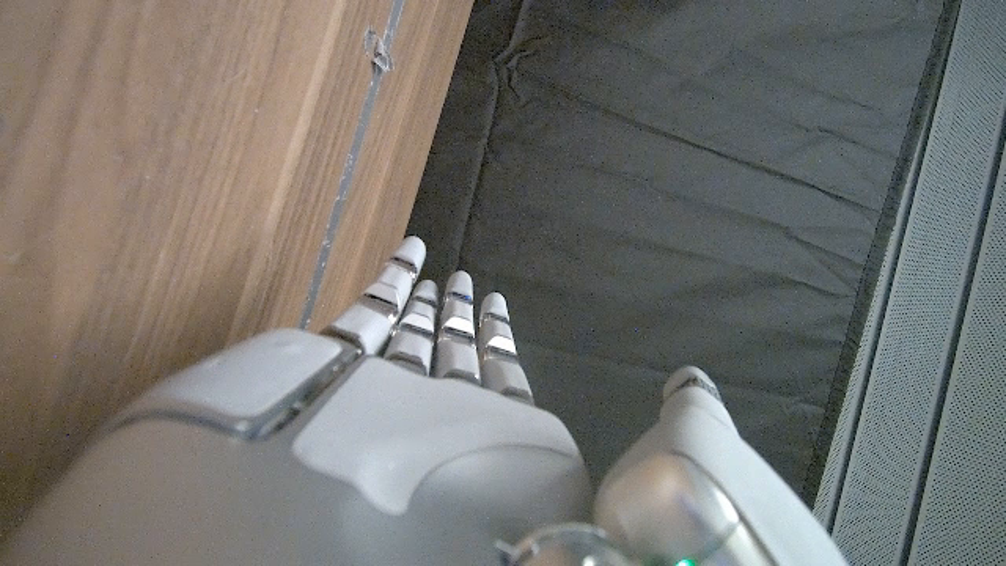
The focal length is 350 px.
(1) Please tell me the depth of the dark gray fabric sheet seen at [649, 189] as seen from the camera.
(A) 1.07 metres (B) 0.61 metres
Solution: B
